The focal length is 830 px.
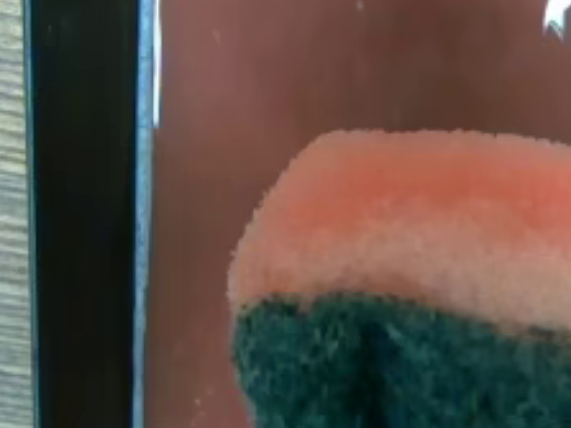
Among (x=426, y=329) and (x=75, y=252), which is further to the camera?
(x=75, y=252)

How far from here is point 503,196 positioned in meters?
0.060

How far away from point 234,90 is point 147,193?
0.105 feet

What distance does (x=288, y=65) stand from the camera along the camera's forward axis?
19.5 cm

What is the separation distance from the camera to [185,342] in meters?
0.214

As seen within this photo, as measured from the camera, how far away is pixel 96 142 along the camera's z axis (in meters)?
0.192

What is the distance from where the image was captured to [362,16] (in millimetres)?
189

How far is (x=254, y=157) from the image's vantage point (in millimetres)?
201

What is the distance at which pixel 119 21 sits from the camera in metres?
0.197

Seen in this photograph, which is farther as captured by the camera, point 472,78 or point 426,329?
point 472,78

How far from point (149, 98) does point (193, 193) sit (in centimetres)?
2.3

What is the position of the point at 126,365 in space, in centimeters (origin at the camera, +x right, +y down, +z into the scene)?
(-3.7, 3.7, 21.6)

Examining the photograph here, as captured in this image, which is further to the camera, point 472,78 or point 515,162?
point 472,78

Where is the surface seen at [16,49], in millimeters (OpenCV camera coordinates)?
(-58, -36, 212)

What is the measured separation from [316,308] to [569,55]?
0.461ft

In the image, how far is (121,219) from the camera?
0.205 meters

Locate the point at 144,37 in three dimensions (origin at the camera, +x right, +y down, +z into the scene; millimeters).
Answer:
(-29, -38, 199)

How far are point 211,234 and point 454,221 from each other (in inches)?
5.95

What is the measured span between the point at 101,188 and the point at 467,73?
83 mm

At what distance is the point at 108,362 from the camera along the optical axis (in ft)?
0.679

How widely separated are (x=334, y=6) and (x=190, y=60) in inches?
1.35
